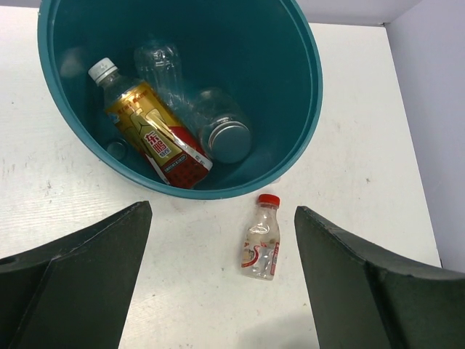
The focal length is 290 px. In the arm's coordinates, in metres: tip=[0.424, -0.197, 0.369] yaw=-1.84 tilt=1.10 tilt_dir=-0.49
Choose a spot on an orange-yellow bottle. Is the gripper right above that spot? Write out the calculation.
Orange-yellow bottle: at (153, 134)
Where the gripper would land: (148, 221)
Error right in the picture ≈ -0.016 m
Error up in the picture ≈ 0.099 m
Picture right, in the arm's axes = (cos(yaw), sin(yaw)) = (cos(-1.84), sin(-1.84)) = (-0.266, -0.964)
Picture up, in the arm's axes = (-sin(yaw), cos(yaw)) = (0.964, -0.266)
Move = error right × picture right + error up × picture up = -0.016 × (-0.266, -0.964) + 0.099 × (0.964, -0.266) = (0.100, -0.011) m
Target = tip + move = (0.424, -0.197) + (0.100, -0.011) = (0.524, -0.208) m
Distance to move = √(0.100² + (-0.011)²) = 0.101 m
Lined up (within 0.02 m)? 0.101 ≥ 0.02, so no
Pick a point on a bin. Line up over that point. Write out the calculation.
Bin: at (290, 65)
Where the gripper would land: (148, 221)
Error right in the picture ≈ 0.112 m
Error up in the picture ≈ 0.164 m
Picture right, in the arm's axes = (cos(yaw), sin(yaw)) = (cos(-1.84), sin(-1.84)) = (-0.266, -0.964)
Picture up, in the arm's axes = (-sin(yaw), cos(yaw)) = (0.964, -0.266)
Move = error right × picture right + error up × picture up = 0.112 × (-0.266, -0.964) + 0.164 × (0.964, -0.266) = (0.128, -0.152) m
Target = tip + move = (0.424, -0.197) + (0.128, -0.152) = (0.552, -0.349) m
Distance to move = √(0.128² + (-0.152)²) = 0.199 m
Lined up to begin with (within 0.02 m)? 0.199 ≥ 0.02, so no
